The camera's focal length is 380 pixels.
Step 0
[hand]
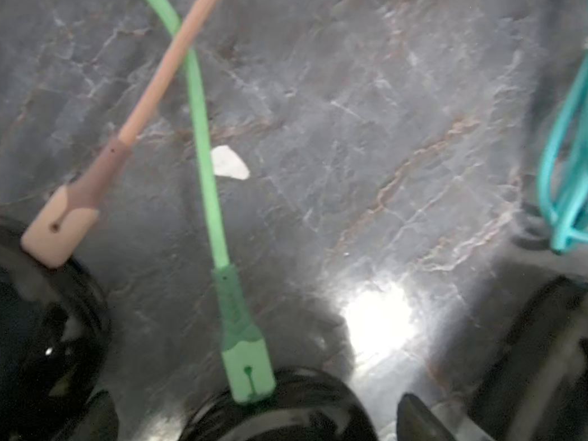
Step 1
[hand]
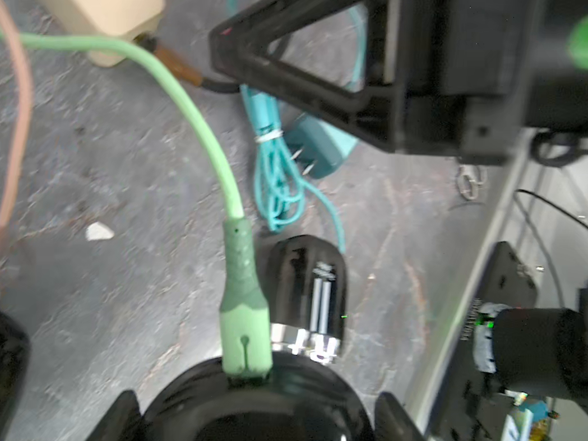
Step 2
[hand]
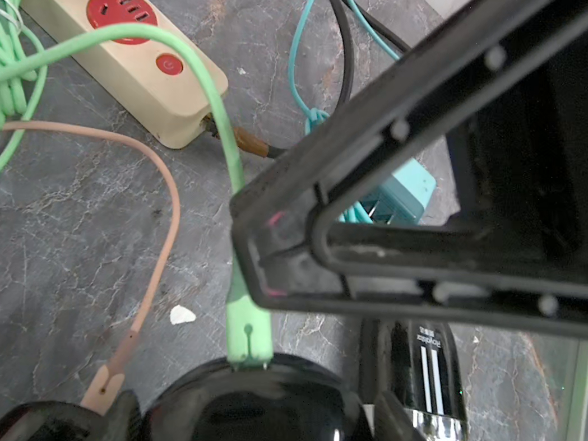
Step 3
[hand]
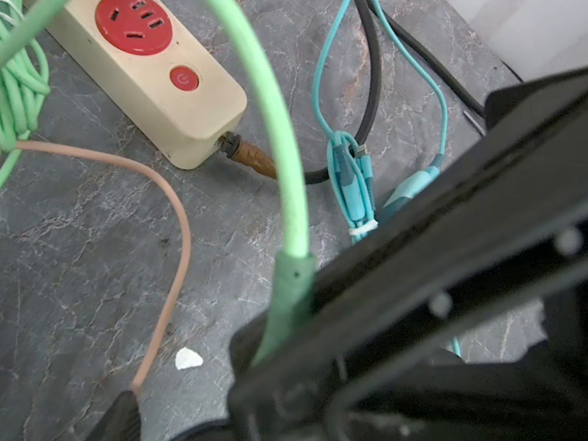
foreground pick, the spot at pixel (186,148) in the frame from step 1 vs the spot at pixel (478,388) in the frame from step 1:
spot at pixel (186,148) in the frame from step 1
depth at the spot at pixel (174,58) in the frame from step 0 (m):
0.092
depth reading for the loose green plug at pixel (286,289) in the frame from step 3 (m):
0.059
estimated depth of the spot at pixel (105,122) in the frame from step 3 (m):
0.182
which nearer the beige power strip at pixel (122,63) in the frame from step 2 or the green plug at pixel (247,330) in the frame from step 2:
green plug
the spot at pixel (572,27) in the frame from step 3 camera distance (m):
0.418
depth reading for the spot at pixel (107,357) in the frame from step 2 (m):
0.159
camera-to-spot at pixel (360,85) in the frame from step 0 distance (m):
0.110
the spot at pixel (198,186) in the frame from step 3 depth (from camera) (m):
0.196
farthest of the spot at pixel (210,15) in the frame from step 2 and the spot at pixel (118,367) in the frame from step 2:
spot at pixel (210,15) in the frame from step 2
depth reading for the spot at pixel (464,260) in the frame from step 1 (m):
0.375
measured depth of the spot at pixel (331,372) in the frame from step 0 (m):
0.116
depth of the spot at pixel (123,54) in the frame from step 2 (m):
0.186
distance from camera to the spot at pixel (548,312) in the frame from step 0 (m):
0.109
